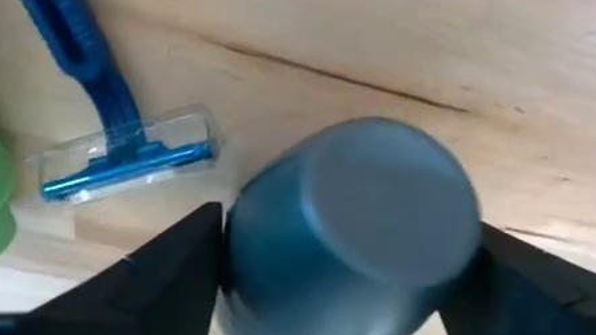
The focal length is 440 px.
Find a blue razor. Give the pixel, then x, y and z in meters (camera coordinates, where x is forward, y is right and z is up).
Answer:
(91, 59), at (0.092, -0.045, 0.023)

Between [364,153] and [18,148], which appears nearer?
[364,153]

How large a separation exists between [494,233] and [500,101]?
0.115ft

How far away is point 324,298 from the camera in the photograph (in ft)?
0.247

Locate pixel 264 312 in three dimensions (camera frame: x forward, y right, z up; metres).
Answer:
(0.084, -0.006, -0.028)

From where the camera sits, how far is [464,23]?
9.0 cm

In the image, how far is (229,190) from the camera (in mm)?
128

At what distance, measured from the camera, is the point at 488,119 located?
107mm

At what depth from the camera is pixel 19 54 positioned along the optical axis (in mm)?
99

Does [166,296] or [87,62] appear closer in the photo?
[166,296]

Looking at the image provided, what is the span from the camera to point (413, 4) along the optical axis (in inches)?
3.46

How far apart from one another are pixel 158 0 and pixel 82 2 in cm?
1.5

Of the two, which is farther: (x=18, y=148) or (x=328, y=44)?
(x=18, y=148)

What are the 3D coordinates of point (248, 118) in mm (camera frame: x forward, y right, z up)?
(109, -13, 12)

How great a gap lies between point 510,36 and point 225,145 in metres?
0.072

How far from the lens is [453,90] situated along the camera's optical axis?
4.00 inches

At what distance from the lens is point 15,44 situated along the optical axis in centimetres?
9.7

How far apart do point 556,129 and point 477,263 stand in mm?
50
